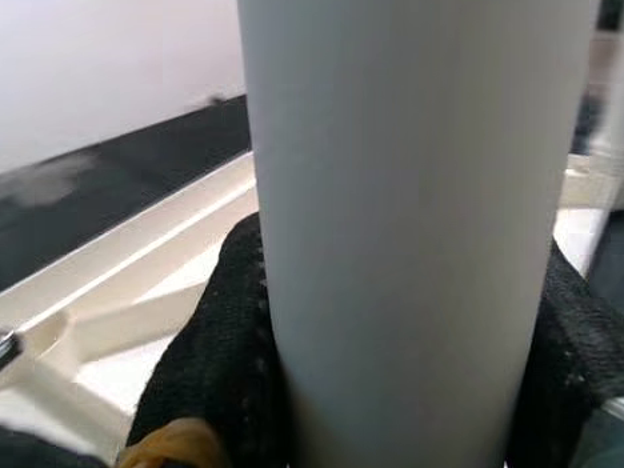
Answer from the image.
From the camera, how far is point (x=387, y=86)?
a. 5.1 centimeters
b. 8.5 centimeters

a

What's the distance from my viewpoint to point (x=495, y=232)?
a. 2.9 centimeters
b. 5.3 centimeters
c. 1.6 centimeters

b

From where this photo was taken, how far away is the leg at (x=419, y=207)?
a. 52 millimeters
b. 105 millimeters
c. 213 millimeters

a

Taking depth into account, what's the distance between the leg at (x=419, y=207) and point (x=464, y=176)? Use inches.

0.2 inches

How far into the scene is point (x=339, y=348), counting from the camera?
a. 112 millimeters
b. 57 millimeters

b

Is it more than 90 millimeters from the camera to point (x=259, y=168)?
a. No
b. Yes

a

